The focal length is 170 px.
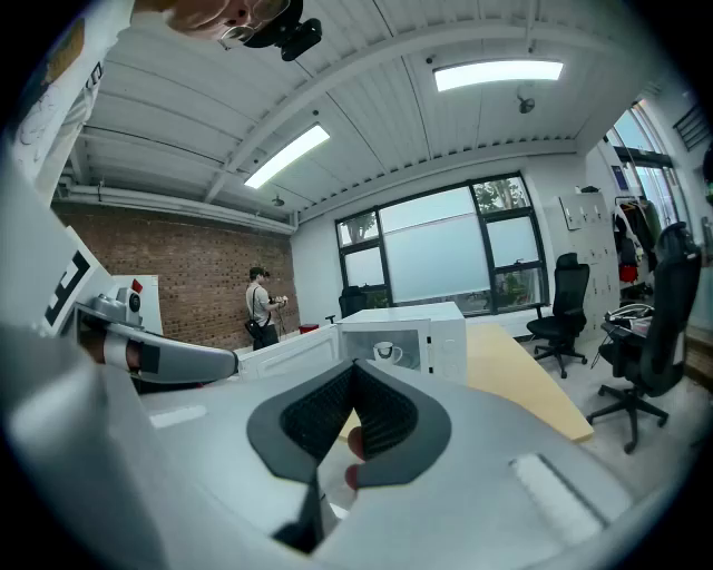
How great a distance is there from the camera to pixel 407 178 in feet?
7.264

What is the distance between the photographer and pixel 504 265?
1869 mm

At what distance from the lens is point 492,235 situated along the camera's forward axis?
75.55 inches

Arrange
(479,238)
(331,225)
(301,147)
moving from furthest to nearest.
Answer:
(331,225)
(479,238)
(301,147)

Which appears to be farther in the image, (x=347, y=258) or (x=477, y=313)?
(x=347, y=258)

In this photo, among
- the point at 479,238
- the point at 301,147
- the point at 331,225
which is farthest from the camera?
the point at 331,225

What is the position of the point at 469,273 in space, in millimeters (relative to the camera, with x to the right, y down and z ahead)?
(1575, -130, 2107)

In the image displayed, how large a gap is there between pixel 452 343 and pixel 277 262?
11.619ft

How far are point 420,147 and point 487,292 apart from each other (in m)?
2.152

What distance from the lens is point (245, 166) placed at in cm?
166.5

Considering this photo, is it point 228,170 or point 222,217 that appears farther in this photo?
point 222,217

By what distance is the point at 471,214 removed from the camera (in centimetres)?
203.5

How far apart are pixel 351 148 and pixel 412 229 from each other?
1444mm

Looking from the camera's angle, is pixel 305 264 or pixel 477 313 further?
pixel 305 264

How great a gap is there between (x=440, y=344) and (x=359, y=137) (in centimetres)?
217.9

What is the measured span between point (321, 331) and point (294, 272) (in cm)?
334.0

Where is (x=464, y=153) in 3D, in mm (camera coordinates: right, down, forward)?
(1482, -1804, 1761)

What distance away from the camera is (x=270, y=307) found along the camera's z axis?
2148mm

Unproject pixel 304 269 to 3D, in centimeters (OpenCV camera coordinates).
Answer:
(-111.3, -26.7, 345.8)

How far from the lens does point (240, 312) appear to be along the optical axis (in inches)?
102.66

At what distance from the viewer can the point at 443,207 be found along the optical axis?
2220 millimetres

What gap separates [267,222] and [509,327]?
4.152 m

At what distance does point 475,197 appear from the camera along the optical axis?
6.502ft
